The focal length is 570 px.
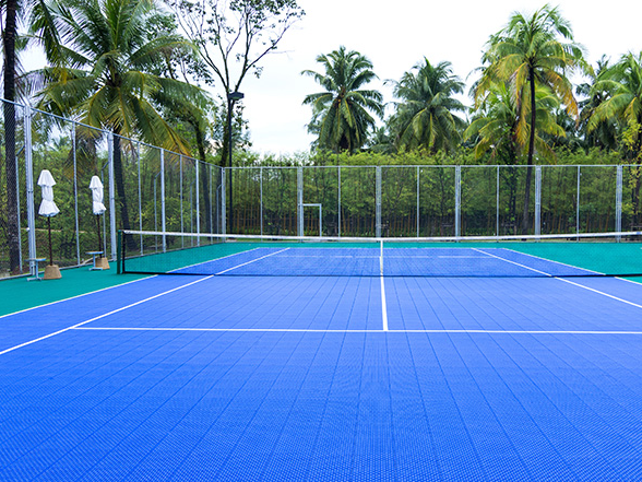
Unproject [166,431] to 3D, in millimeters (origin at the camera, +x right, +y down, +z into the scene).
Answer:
(-969, 1199, 3692)

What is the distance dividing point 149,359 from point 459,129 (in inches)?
1432

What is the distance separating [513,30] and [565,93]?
3518 millimetres

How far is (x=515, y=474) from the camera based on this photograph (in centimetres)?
298

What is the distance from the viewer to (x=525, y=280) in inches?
445

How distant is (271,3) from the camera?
89.0ft

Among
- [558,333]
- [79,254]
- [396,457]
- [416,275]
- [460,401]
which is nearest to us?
[396,457]

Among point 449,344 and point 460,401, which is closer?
point 460,401

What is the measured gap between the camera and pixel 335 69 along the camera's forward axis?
36.1m

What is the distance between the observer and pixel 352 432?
142 inches

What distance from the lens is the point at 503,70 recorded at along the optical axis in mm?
22441

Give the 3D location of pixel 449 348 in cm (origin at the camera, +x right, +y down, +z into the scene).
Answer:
(129, 108, 571)

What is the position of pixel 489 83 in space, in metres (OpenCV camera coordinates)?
(7.17, -6.67, 23.97)

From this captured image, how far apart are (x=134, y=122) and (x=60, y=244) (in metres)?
5.60

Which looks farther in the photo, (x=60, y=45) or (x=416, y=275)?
(x=60, y=45)

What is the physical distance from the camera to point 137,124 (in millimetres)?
18658

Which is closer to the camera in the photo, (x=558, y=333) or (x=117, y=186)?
(x=558, y=333)

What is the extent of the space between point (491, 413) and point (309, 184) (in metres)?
22.3

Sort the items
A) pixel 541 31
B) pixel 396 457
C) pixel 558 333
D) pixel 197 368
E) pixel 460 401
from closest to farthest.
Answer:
pixel 396 457 < pixel 460 401 < pixel 197 368 < pixel 558 333 < pixel 541 31

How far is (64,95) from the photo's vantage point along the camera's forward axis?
17193mm

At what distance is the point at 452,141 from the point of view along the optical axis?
37490 mm

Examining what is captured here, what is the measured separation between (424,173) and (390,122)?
64.3ft

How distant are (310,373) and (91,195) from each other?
1226 centimetres
